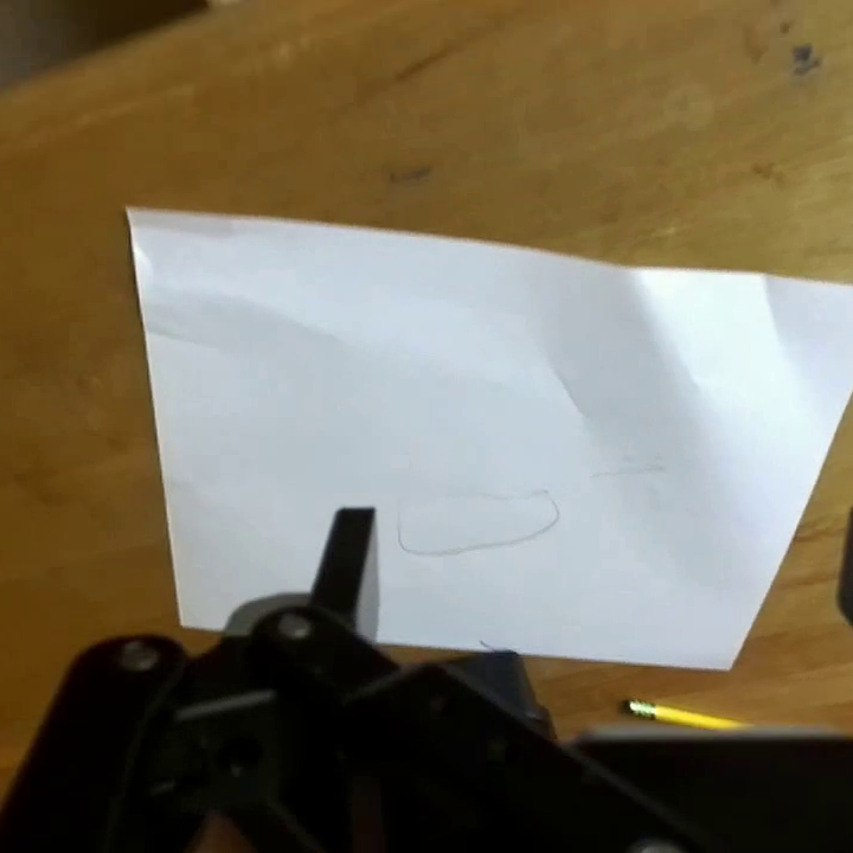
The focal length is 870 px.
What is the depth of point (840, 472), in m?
0.37
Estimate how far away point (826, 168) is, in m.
0.29
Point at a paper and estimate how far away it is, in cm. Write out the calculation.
Position in the image: (571, 410)
Opposite edges: (156, 417), (818, 470)
Size in pixels = sqrt((818 - 156)**2 + (470 - 417)**2) = 664 px
Physical size ~ 27.7 cm
Depth = focal length * physical size / size in pixels = 870 * 27.7 / 664 = 36.3 cm
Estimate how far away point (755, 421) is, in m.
0.35
